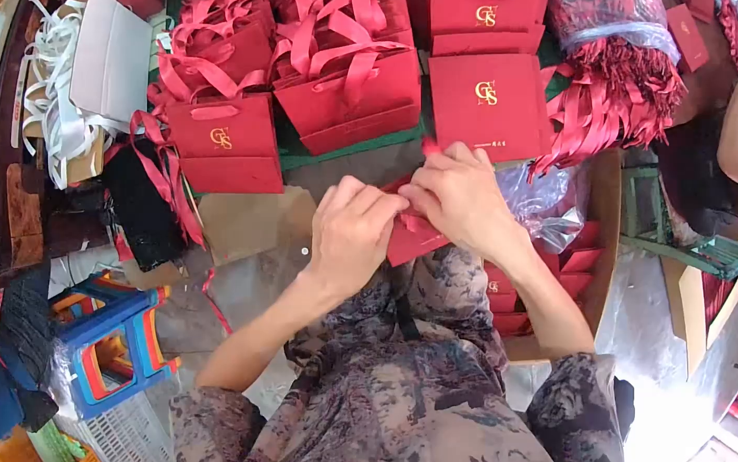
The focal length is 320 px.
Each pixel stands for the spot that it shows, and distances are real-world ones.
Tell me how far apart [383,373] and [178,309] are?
0.956 meters

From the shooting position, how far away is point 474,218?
28.1 cm

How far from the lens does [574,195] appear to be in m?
0.693

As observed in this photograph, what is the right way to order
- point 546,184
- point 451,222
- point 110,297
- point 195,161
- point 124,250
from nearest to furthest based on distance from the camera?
point 451,222 < point 195,161 < point 124,250 < point 546,184 < point 110,297

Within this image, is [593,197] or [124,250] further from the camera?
[593,197]

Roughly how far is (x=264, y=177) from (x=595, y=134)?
0.478 metres

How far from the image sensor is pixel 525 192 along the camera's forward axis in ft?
2.245

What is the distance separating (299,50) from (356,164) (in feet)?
0.585

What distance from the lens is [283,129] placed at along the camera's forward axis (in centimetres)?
38.2

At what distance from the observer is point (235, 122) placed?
341mm

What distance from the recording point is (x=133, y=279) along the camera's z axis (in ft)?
1.478

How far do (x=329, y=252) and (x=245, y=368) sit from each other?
176 millimetres

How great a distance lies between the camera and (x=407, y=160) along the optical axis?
1.427 ft

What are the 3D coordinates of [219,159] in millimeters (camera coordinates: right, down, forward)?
(-193, -89, 376)

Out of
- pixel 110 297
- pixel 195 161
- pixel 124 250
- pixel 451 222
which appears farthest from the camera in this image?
pixel 110 297

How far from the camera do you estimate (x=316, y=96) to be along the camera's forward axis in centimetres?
29.6

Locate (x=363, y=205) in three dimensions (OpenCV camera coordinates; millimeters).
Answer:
(-5, -24, 295)

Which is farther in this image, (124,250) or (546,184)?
(546,184)

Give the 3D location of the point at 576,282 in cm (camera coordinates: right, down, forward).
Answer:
(58.8, 15.7, 77.4)

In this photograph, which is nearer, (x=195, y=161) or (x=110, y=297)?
(x=195, y=161)

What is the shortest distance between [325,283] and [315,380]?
0.158 metres

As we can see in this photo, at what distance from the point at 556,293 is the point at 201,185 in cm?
46.6

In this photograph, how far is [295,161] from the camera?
1.333ft
